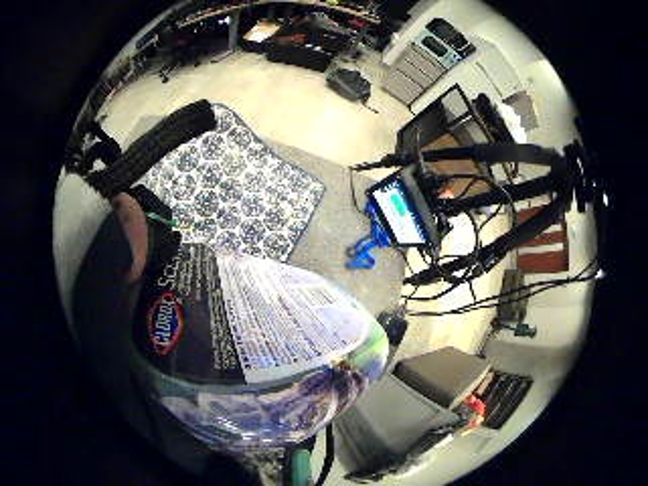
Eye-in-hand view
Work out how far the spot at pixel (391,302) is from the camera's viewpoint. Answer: 28.3 cm
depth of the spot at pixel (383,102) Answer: 112.6 cm
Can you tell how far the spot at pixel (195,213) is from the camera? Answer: 17.0 cm
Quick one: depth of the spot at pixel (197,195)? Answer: 16.8 cm
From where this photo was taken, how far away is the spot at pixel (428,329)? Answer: 91.8 cm
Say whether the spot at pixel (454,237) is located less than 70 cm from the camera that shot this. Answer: No
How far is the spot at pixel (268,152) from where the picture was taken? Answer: 22.4 cm
